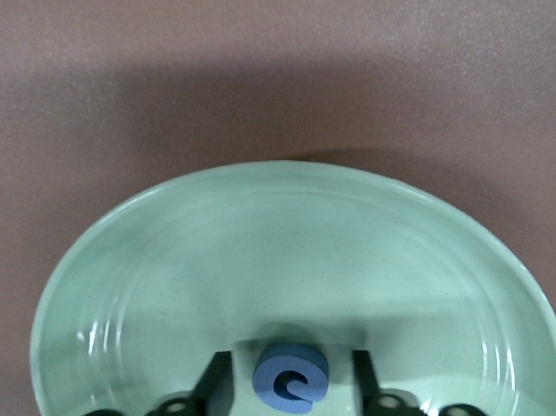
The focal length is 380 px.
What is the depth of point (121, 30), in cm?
12.0
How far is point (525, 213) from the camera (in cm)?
13.4
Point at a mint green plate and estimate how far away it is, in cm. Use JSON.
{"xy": [295, 239], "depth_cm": 13.6}
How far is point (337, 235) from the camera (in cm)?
13.4
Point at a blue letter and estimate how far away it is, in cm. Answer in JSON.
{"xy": [291, 378], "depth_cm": 15.5}
